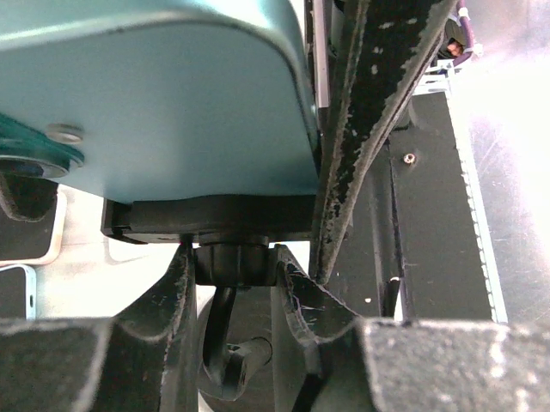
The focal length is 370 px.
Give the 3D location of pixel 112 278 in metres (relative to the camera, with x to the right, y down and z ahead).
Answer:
(-0.148, 0.066, 0.324)

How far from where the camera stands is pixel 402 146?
338 millimetres

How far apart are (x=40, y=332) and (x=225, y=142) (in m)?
0.05

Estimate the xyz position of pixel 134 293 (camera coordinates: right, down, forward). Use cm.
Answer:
(-12.5, 7.7, 31.8)

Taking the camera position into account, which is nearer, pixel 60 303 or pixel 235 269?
pixel 235 269

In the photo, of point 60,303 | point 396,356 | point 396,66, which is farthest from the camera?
point 60,303

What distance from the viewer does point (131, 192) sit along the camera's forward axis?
10.5 cm

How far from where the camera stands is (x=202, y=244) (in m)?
0.12

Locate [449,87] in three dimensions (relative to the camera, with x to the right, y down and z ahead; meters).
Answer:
(0.164, -0.113, 0.360)

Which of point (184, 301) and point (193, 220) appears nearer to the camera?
point (184, 301)

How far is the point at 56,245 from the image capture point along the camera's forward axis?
335 mm

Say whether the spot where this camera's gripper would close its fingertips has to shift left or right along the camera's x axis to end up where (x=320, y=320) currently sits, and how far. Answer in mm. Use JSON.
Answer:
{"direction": "right", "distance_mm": 22}

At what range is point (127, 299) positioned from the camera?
1.036 feet

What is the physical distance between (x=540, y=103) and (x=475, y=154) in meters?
0.08

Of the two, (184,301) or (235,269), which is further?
(235,269)

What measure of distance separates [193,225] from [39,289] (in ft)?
0.98

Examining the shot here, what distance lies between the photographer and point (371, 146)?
7.2cm

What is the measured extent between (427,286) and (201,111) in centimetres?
27.5

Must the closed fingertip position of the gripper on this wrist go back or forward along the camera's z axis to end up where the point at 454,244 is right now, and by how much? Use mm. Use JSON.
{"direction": "forward", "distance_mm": 154}

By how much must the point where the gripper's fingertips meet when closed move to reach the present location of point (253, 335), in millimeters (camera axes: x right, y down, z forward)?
(-5, 87, 150)

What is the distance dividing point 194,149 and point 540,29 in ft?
1.42

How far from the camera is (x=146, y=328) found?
0.07 metres

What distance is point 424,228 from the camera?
31.0cm

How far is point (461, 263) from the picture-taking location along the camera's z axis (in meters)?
0.30

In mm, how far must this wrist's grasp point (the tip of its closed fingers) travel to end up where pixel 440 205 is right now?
225

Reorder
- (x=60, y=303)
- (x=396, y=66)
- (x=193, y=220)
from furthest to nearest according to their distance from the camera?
(x=60, y=303) → (x=193, y=220) → (x=396, y=66)

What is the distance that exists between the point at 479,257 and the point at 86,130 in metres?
0.30
